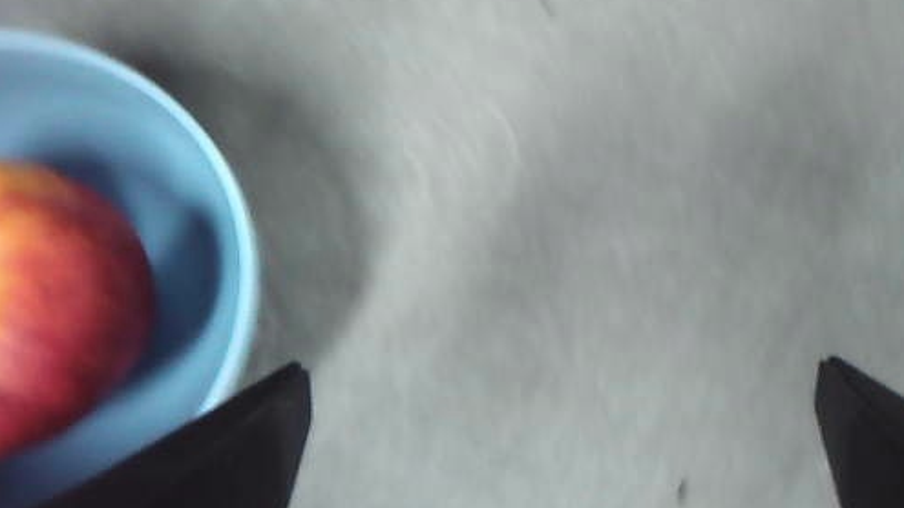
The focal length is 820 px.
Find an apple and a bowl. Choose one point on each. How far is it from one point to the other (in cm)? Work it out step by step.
Apple: pixel (48, 304), depth ≈ 17.6 cm
Bowl: pixel (168, 212), depth ≈ 23.3 cm
Offset across the image ≈ 1.8 cm
Depth offset = 23.3 - 17.6 = 5.7 cm
Total distance = sqrt(offset across the image^2 + depth offset^2) = sqrt(1.8^2 + 5.7^2) = 6.0 cm
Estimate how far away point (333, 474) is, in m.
0.24
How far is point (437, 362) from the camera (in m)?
0.25
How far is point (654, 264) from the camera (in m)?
0.27
